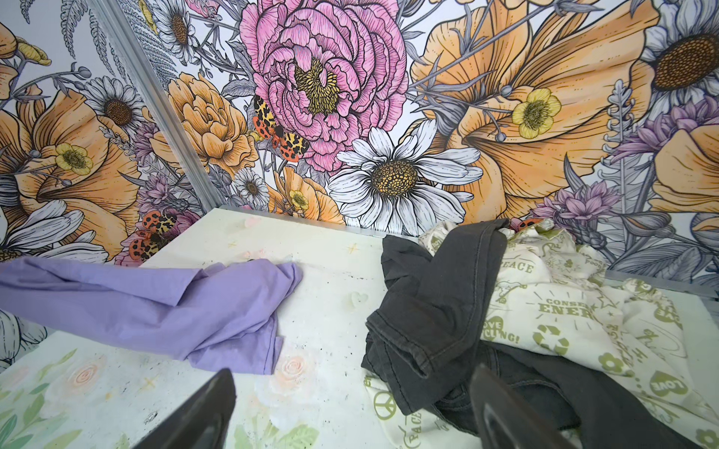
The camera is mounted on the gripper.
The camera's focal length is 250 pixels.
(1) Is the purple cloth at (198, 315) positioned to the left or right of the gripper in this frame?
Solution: left
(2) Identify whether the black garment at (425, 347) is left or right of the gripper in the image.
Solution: right
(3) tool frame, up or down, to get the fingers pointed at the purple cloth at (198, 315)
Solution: down
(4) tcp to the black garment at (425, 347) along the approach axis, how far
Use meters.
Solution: 0.118 m
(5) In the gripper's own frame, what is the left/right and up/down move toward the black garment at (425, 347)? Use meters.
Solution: 0.076 m right; 0.118 m down
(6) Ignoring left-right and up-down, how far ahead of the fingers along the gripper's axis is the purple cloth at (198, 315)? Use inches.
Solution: 10.3 in
